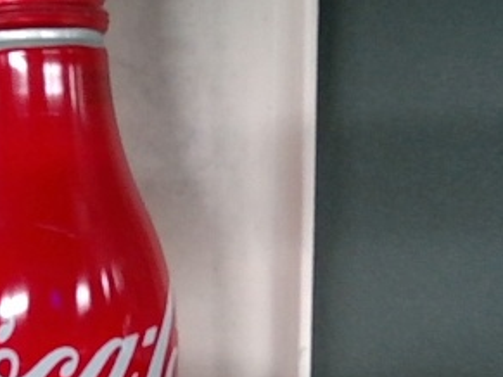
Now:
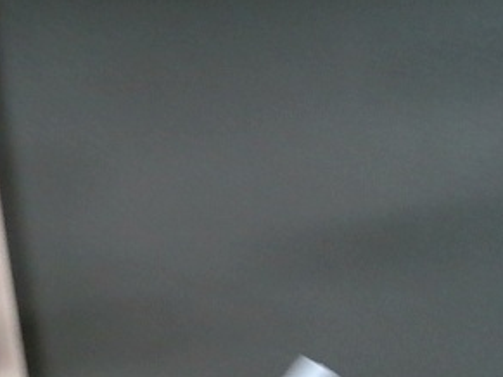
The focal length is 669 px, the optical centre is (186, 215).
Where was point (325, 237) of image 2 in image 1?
out of view
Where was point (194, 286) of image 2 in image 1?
out of view
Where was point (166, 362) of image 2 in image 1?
out of view
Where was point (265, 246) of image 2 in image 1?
out of view
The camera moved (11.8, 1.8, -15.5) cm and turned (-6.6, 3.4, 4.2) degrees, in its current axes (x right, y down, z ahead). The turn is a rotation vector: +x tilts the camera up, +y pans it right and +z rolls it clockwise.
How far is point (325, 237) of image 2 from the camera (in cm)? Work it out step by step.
Same point in image 1: out of view, so can't triangulate
Depth by eye ≈ 35.6 cm
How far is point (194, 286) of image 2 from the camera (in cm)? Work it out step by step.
Same point in image 1: out of view, so can't triangulate
Depth by eye ≈ 36.0 cm
